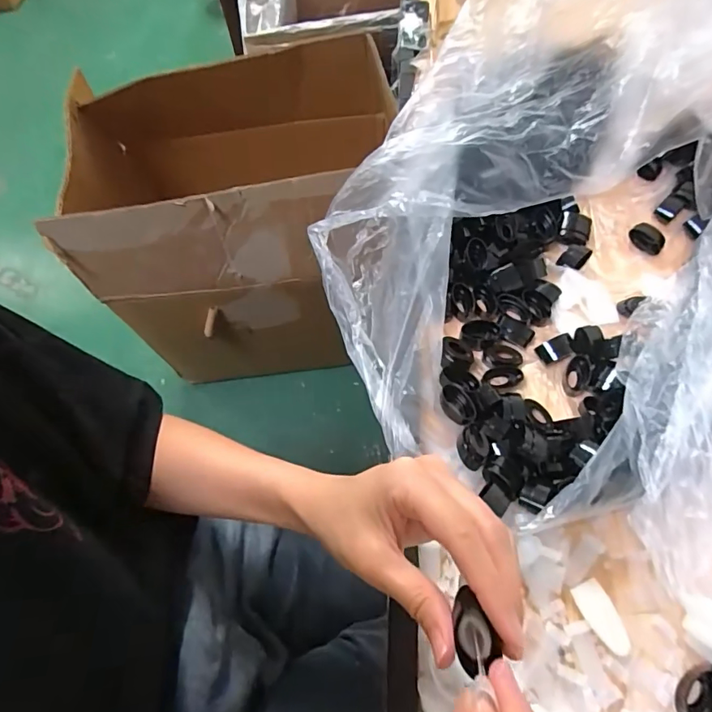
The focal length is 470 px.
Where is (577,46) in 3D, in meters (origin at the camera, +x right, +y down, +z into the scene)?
(0.227, -0.317, 0.445)

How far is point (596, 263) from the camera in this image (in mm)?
460

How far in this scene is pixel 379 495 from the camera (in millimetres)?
258

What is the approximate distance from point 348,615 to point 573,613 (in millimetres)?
191

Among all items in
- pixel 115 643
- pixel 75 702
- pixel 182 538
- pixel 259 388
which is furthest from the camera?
pixel 259 388

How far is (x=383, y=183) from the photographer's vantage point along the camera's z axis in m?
0.417

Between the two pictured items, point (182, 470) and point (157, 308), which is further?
point (157, 308)

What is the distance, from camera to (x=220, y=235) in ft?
2.177

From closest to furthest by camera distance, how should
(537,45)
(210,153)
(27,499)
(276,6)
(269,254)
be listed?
1. (27,499)
2. (537,45)
3. (269,254)
4. (276,6)
5. (210,153)

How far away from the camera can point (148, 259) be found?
689 millimetres

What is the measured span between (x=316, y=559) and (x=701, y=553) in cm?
30.7

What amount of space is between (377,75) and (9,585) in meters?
0.836

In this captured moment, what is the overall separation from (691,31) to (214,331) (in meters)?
0.763

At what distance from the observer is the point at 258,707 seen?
0.401 metres

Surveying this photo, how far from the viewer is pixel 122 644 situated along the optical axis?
0.335 meters

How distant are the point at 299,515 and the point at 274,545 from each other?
0.179 m

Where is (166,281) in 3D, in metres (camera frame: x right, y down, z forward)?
(-0.297, -0.121, 0.739)

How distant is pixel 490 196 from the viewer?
0.441 m

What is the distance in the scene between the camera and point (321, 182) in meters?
0.616

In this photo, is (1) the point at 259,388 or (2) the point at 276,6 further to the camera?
(1) the point at 259,388

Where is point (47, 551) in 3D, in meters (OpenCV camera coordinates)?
(-0.164, 0.102, 0.269)

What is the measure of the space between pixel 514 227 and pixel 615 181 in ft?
0.365

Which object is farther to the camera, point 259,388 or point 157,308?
point 259,388
